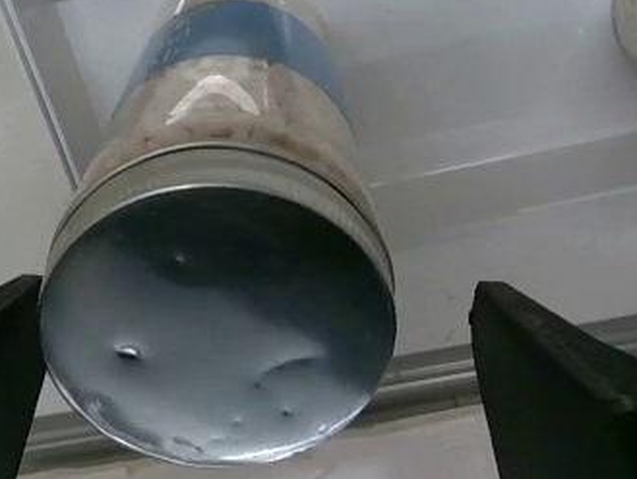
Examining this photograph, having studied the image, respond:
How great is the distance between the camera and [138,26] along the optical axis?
0.797 feet

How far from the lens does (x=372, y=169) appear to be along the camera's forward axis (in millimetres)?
275

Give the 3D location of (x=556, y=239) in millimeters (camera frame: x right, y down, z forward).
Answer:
(93, 0, 300)

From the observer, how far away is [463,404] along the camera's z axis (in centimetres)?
34.0

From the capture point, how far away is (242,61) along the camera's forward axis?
0.157m

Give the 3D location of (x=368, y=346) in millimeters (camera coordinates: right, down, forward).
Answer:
(8, 17, 126)

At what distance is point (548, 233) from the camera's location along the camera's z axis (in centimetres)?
29.9

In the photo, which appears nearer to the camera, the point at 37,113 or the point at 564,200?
the point at 37,113

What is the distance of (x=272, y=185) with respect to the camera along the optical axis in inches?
4.49

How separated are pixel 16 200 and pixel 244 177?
0.193 m

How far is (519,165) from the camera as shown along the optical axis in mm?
277

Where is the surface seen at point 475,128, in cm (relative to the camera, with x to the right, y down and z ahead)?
(5.5, -3.9, 27.0)

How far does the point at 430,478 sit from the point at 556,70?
193 millimetres

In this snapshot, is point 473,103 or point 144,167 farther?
point 473,103

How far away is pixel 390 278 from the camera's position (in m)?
0.124

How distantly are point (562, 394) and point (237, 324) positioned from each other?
0.164 ft

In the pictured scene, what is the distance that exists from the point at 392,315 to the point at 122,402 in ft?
0.157

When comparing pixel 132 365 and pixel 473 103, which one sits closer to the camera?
pixel 132 365

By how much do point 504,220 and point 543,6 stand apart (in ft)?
0.269

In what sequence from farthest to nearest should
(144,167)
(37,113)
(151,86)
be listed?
(37,113) → (151,86) → (144,167)

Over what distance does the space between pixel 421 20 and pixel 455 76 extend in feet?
0.077

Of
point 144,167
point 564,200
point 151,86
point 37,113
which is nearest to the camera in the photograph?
point 144,167

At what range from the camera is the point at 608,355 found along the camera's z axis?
10.3 cm
